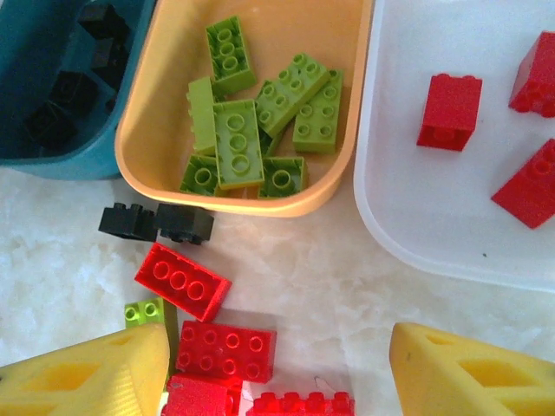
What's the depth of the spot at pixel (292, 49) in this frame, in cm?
29.8 cm from the camera.

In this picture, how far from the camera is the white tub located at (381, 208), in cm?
About 24.4 cm from the camera.

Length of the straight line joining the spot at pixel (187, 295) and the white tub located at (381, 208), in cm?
Around 15.0 cm.

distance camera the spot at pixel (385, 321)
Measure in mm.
226 mm.

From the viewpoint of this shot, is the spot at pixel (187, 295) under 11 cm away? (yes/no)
no

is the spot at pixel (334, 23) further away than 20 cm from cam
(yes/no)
yes

